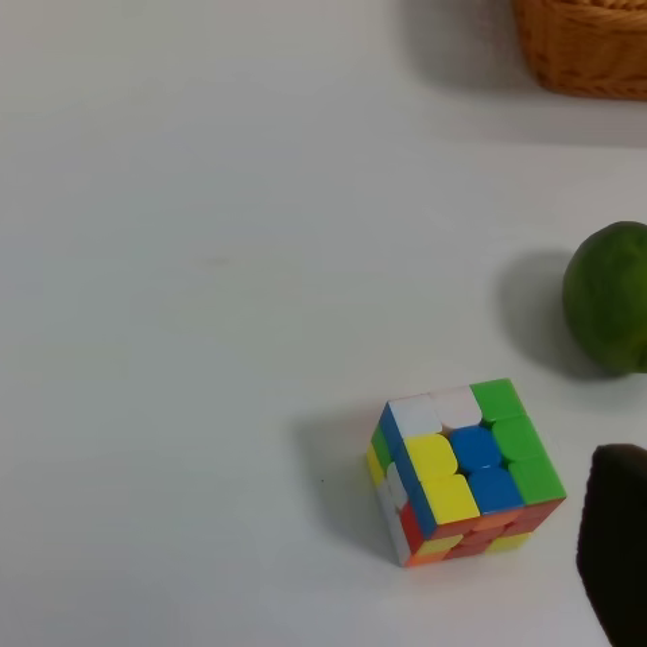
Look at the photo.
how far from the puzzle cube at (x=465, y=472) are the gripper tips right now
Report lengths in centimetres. 17.3 cm
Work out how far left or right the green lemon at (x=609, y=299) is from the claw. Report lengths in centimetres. 15.1 cm to the right
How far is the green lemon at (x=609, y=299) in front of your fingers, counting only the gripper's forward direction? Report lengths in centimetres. 20.1 cm
